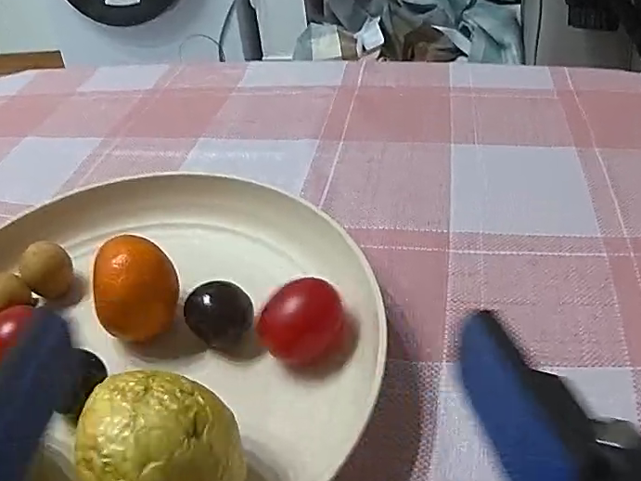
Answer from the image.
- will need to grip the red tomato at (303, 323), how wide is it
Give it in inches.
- 1.2 in
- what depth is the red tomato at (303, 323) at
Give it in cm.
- 18.4 cm
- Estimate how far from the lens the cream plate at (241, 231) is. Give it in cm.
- 25.5 cm
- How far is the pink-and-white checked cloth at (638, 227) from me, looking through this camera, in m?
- 0.224 m
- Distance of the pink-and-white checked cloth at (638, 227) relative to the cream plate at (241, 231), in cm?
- 18.8 cm
